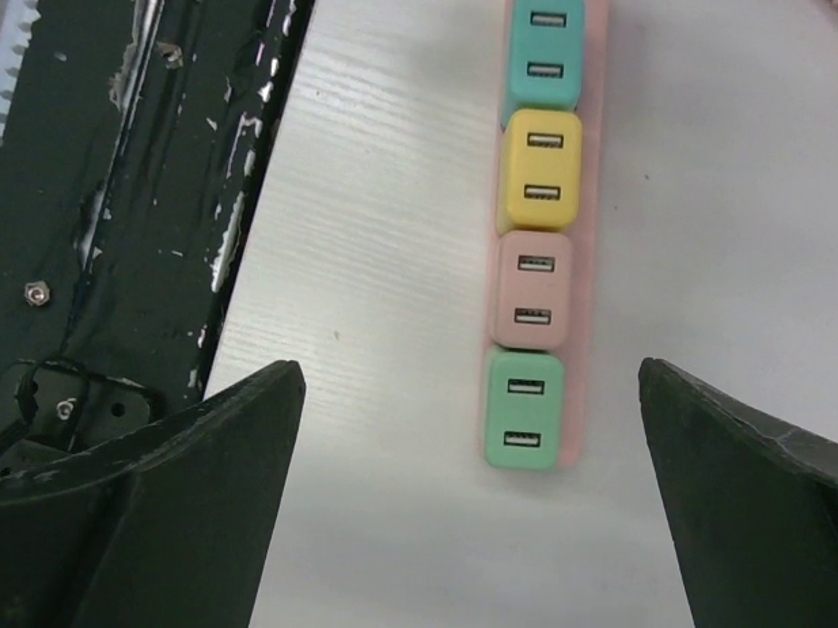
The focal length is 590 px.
Can the hand, opened 10 mm, get around the teal plug at [526, 373]?
A. Yes B. No
=> B
Can the hand, opened 13 mm, get around the yellow plug at [538, 205]?
A. Yes B. No
=> B
real length of the teal plug at [526, 373]?
A. 81 mm B. 168 mm C. 39 mm D. 19 mm
=> C
